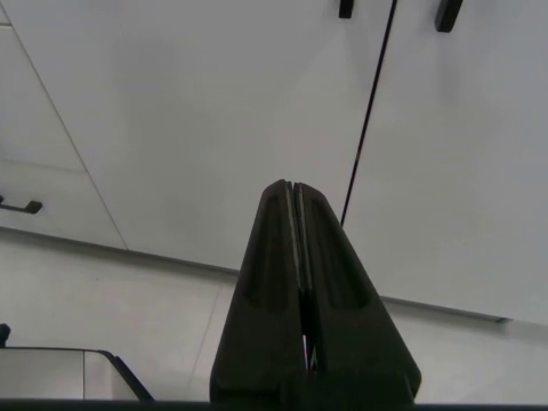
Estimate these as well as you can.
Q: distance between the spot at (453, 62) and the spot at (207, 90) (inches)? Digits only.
10
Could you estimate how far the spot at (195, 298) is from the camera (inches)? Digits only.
31
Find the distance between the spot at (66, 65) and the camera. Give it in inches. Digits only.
17
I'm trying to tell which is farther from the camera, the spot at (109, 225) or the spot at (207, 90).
spot at (109, 225)
